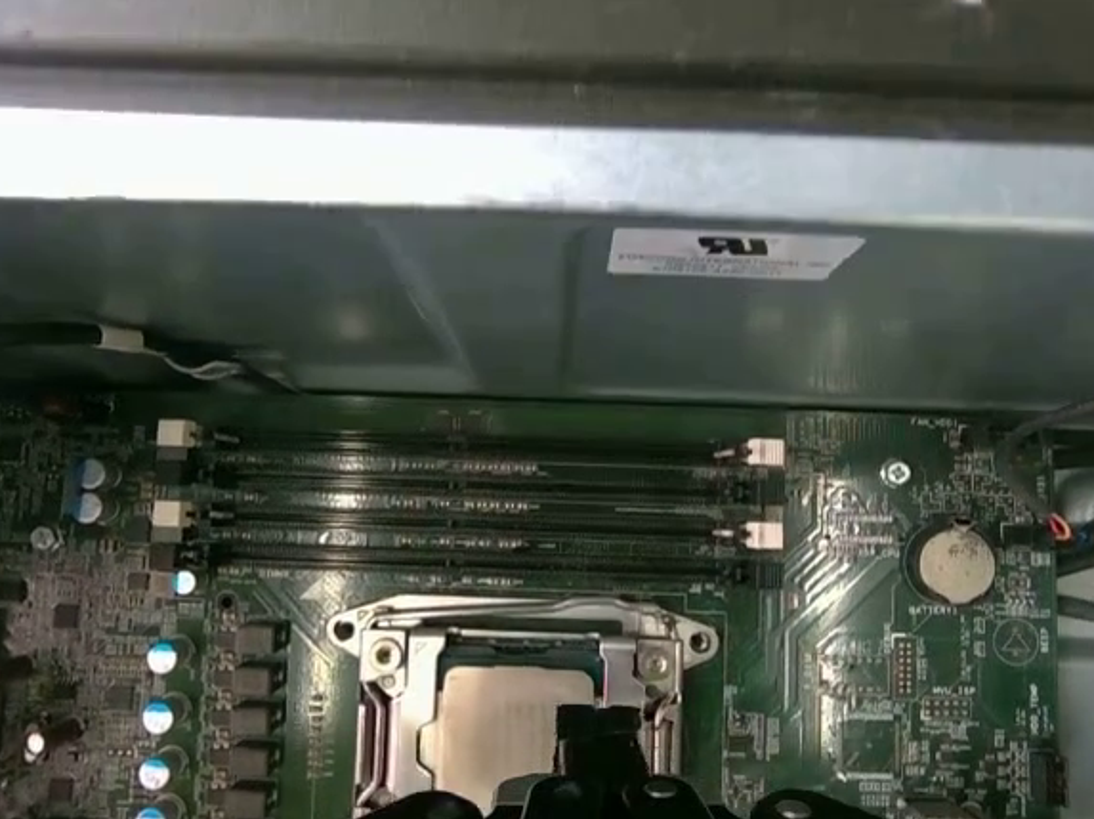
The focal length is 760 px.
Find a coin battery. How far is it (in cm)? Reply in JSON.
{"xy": [949, 562], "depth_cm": 19.6}
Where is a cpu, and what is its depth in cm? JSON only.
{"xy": [493, 732], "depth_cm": 19.1}
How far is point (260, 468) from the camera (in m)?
0.201
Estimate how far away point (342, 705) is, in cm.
19.8
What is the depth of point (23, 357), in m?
0.172
